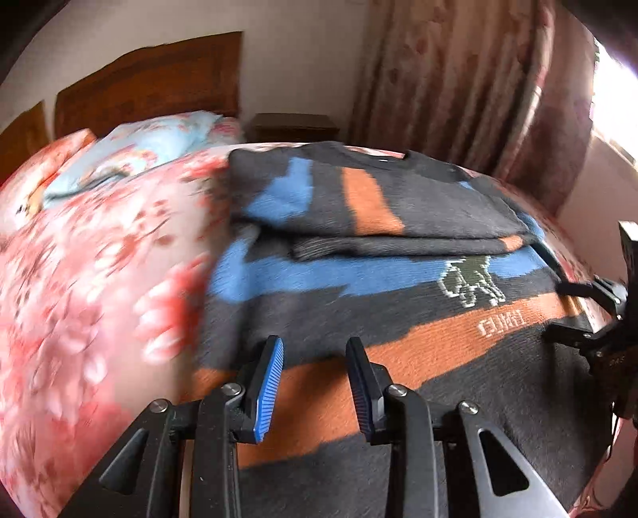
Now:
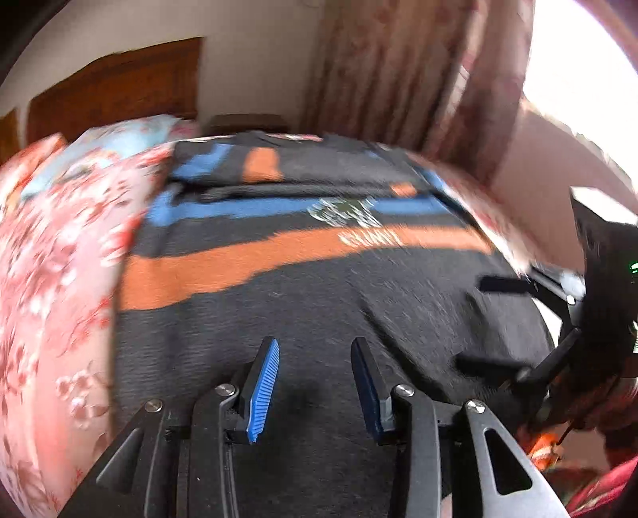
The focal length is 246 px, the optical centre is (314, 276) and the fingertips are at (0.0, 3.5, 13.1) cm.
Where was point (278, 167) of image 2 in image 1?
[391, 209]
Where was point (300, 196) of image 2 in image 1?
[420, 255]
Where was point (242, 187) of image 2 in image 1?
[351, 240]
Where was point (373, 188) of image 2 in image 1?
[490, 243]
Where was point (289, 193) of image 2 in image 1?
[410, 251]
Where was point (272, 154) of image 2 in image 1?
[371, 183]
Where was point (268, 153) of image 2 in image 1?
[365, 181]
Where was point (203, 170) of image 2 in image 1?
[290, 208]
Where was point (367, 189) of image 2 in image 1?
[485, 245]
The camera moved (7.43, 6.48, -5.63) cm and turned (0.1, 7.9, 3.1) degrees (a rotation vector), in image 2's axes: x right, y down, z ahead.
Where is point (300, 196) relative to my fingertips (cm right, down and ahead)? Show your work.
Same point in image 1: (420, 255)
Lens distortion: too large to triangulate
Depth by eye ≈ 25.0 cm
Right of the camera ≈ -1.5 cm
Down from the camera ≈ -8.5 cm
Offset = (right, down, depth) - fingertips = (-1.5, -8.5, 25.0) - (0.0, 3.5, 13.1) = (-1.5, -12.0, 11.9) cm
Between the fingers? no
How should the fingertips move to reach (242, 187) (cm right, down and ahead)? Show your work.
Same point in image 1: (351, 240)
Lens distortion: too large to triangulate
Depth by eye ≈ 22.7 cm
Right of the camera ≈ -7.2 cm
Down from the camera ≈ -9.0 cm
Offset = (right, down, depth) - fingertips = (-7.2, -9.0, 22.7) - (0.0, 3.5, 13.1) = (-7.2, -12.5, 9.6) cm
Between the fingers? no
